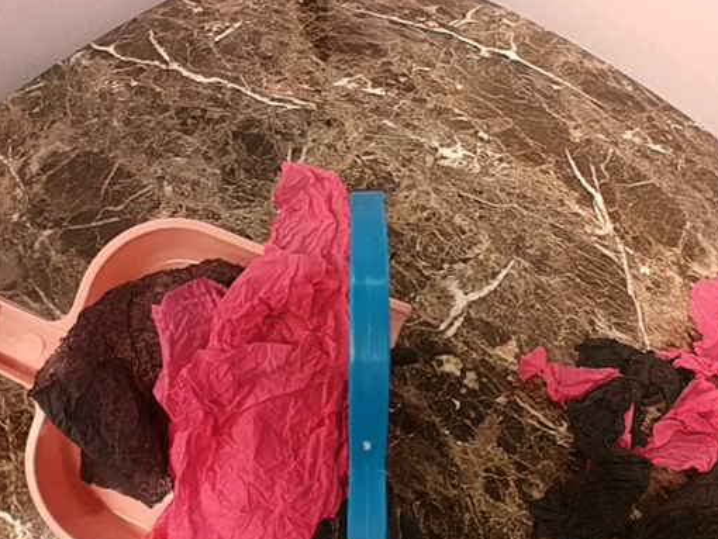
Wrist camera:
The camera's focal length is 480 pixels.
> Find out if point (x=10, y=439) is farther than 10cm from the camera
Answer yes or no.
yes
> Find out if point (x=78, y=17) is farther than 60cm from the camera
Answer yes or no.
no
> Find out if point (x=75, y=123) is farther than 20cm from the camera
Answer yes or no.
yes
